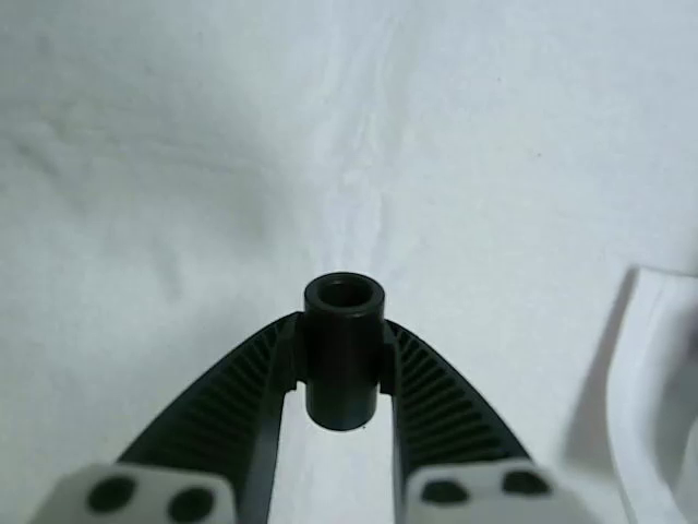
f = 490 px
Checking the black sleeve @ (346, 360) against the spot at (148, 501), the one with less depth is the spot at (148, 501).
The camera sees the spot at (634, 200) at a depth of 17.8cm.
Between the spot at (428, 428) and the spot at (23, 130), the more distant from the lens is the spot at (23, 130).
By my estimate, the spot at (513, 138) is 17.0cm from the camera.
The spot at (71, 165) is at a depth of 16.1cm.
distance from the spot at (62, 367) to the black sleeve @ (346, 360) is roughly 11.8cm
